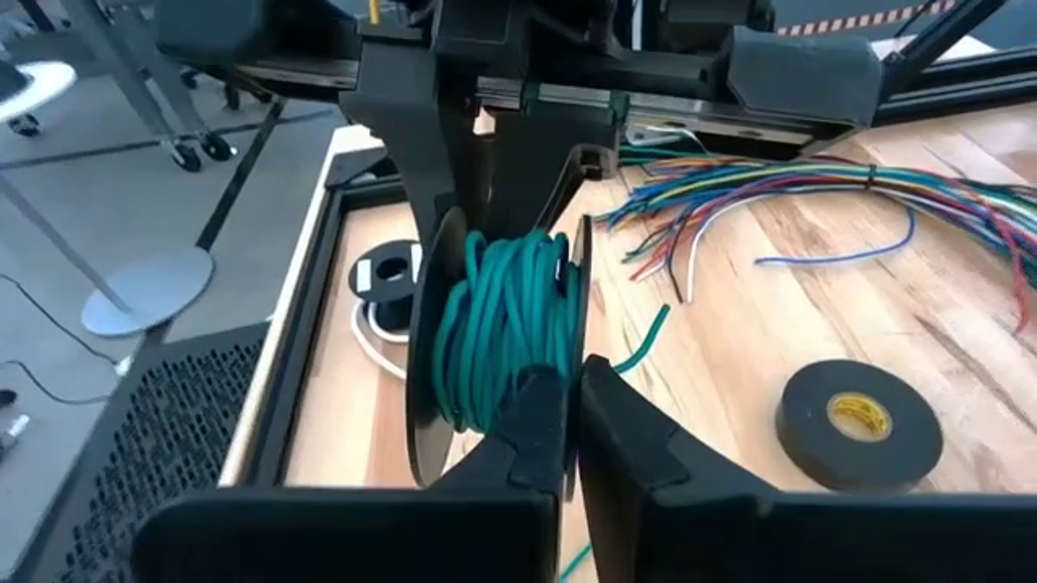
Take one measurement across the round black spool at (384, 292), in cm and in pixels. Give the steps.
True size ≈ 6.7 cm
Opposite edges: (384, 243), (384, 327)
Size in pixels = 327 - 243 = 84 px
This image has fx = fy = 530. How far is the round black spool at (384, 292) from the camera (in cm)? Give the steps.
Depth = focal length · true size / size in pixels = 530 · 6.7 / 84 = 42.3 cm
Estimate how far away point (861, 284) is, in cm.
36.9
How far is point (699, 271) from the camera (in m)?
0.40
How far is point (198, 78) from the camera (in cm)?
274.0
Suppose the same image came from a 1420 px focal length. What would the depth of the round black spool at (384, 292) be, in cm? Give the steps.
Depth = focal length · true size / size in pixels = 1420 · 6.7 / 84 = 113.3 cm
